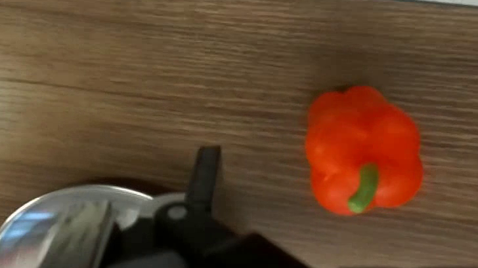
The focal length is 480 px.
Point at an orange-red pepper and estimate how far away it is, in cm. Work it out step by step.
Pixel: (360, 138)
Edges: (306, 157), (420, 140)
Apparent span = sqrt((420 - 306)^2 + (157 - 140)^2) = 115 px
Real span ≈ 4.5 cm
Depth = focal length * real span / apparent span = 480 * 4.5 / 115 = 18.8 cm
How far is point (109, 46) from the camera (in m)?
0.242
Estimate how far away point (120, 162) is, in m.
0.260
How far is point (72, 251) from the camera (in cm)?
9.9
